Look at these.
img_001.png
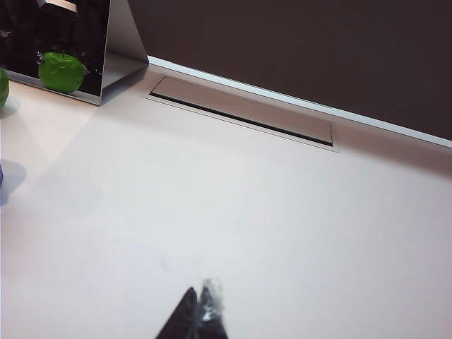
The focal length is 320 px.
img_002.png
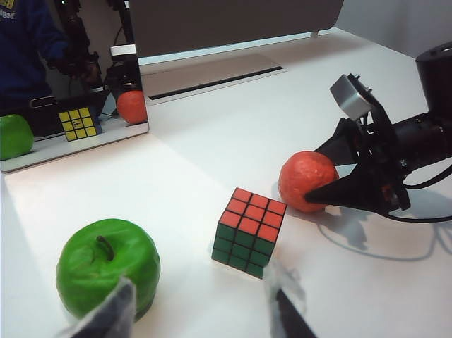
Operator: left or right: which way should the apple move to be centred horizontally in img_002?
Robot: right
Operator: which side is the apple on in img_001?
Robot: left
